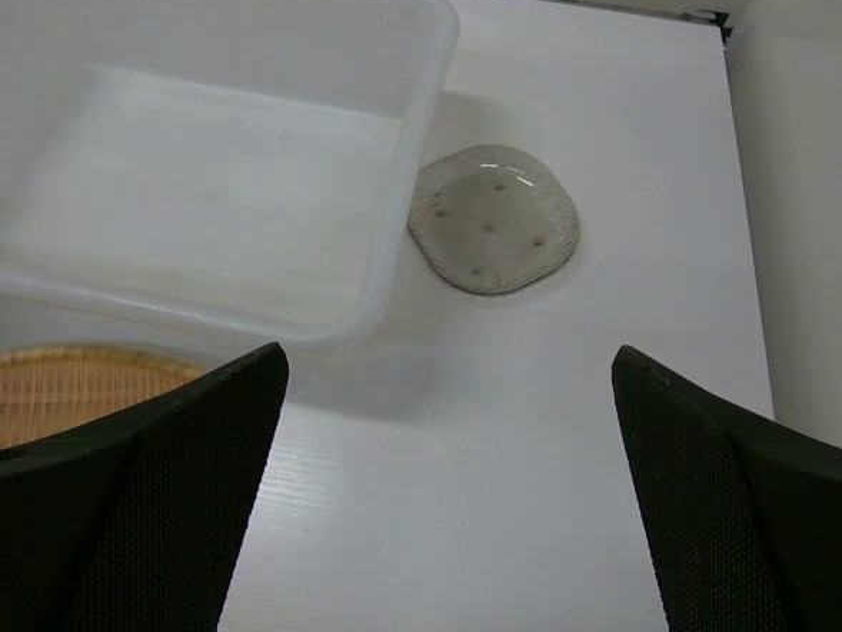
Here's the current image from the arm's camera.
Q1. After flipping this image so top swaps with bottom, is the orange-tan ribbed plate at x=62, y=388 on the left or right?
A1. Left.

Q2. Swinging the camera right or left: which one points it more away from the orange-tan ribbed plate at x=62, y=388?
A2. Right.

